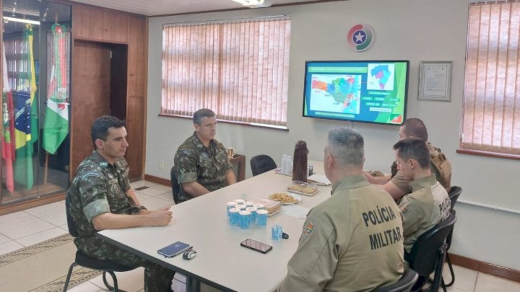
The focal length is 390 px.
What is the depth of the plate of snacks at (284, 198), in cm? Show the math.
Edge pixels: (268, 196), (300, 200)
Physical size ≈ 22.8 cm
Size in the image = √((300 - 268)² + (200 - 196)²) = 32 px
Distance = focal length · physical size / size in the image = 390 · 22.8 / 32 = 277.9 cm
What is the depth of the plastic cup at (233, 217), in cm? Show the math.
Edge pixels: (234, 207), (233, 225)
Physical size ≈ 10.8 cm
Size in the image = √((234 - 233)² + (225 - 207)²) = 18 px
Distance = focal length · physical size / size in the image = 390 · 10.8 / 18 = 234.0 cm
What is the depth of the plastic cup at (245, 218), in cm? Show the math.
Edge pixels: (245, 210), (245, 228)
Physical size ≈ 10.7 cm
Size in the image = 228 - 210 = 18 px
Distance = focal length · physical size / size in the image = 390 · 10.7 / 18 = 231.8 cm
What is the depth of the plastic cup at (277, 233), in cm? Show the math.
Edge pixels: (277, 224), (277, 240)
Physical size ≈ 8.6 cm
Size in the image = 240 - 224 = 16 px
Distance = focal length · physical size / size in the image = 390 · 8.6 / 16 = 209.6 cm
